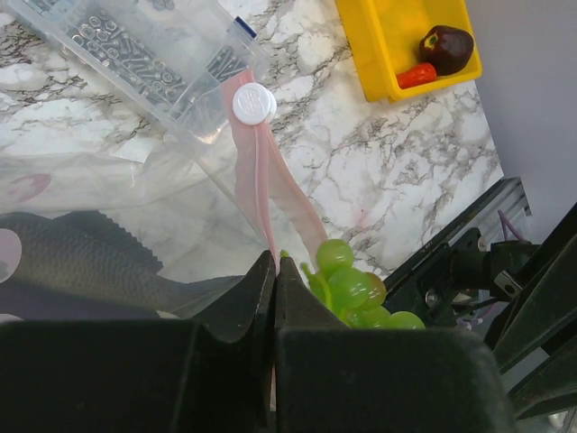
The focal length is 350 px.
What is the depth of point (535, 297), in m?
0.151
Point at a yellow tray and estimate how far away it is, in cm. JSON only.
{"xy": [401, 18], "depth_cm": 57.5}
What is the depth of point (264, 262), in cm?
13.1
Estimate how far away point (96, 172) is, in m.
0.323
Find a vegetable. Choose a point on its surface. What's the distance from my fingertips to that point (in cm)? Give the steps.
Where the fingertips would meet: at (275, 265), depth ≈ 14.9 cm
Vegetable: at (445, 47), depth ≈ 54.0 cm
Forward = object depth - fingertip depth = 54.0 - 14.9 = 39.1 cm
Right of the fingertips ≈ 24.6 cm
Down from the fingertips ≈ -28.7 cm
Distance = √(forward² + right² + down²) = √(39.1² + 24.6² + (-28.7)²) = 54.4 cm
